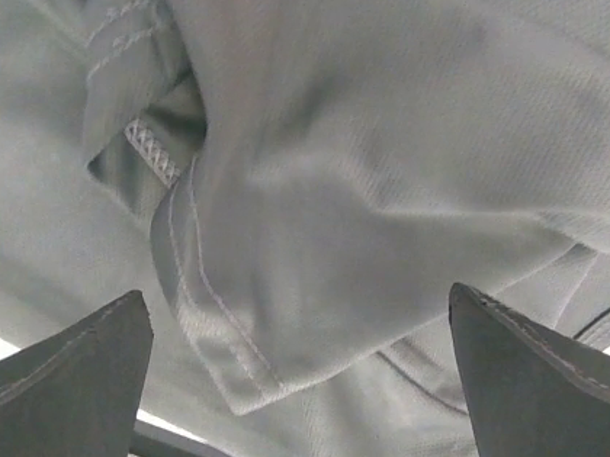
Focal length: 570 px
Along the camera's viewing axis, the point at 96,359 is 11 cm out.
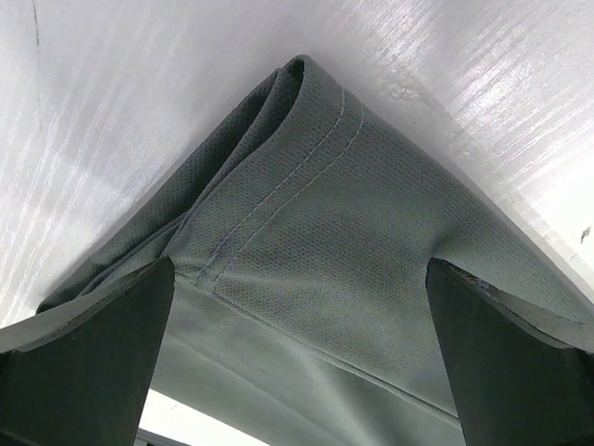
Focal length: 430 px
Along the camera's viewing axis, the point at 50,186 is 15 cm out.
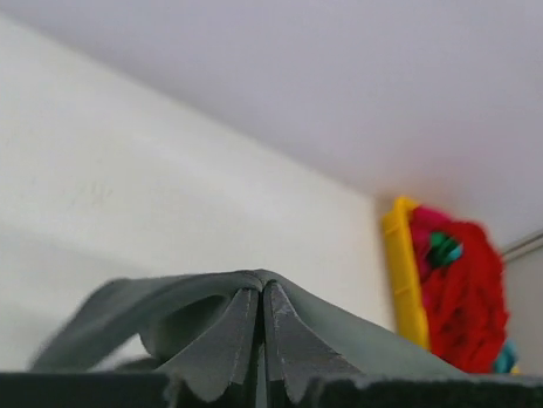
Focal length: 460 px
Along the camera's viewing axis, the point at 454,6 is 63 cm out.
